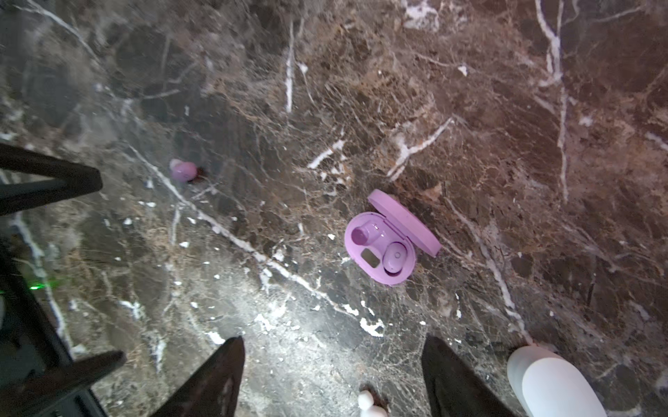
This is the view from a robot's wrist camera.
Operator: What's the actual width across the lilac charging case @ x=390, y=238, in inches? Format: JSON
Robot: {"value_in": 2.2}
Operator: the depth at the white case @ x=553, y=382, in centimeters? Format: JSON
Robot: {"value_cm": 15.5}
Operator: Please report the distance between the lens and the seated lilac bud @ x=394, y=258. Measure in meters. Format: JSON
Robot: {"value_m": 0.177}
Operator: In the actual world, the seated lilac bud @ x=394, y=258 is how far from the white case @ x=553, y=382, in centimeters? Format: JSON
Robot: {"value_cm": 12.6}
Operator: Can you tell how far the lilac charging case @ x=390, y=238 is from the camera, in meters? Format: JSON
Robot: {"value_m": 0.183}
